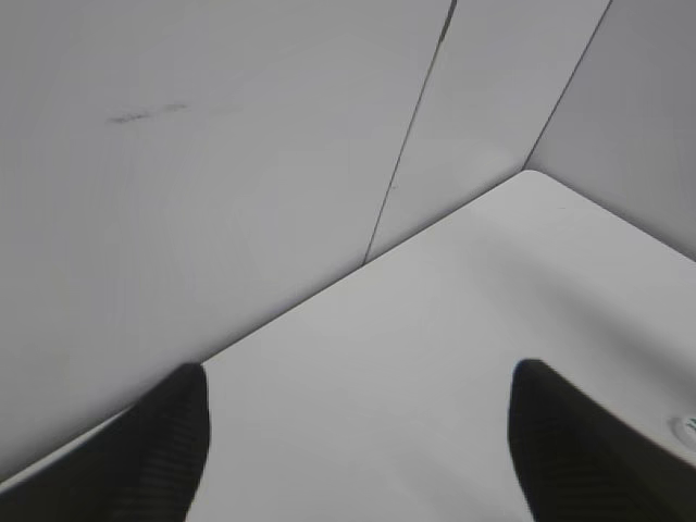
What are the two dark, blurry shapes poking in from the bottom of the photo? The gripper's fingers
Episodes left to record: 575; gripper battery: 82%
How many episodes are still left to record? There are 575 episodes left to record.
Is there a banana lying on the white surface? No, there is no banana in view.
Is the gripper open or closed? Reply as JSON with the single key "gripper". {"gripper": "open"}
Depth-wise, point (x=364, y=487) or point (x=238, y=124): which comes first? I'd say point (x=238, y=124).
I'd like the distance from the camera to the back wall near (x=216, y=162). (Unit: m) It's about 0.334 metres away.
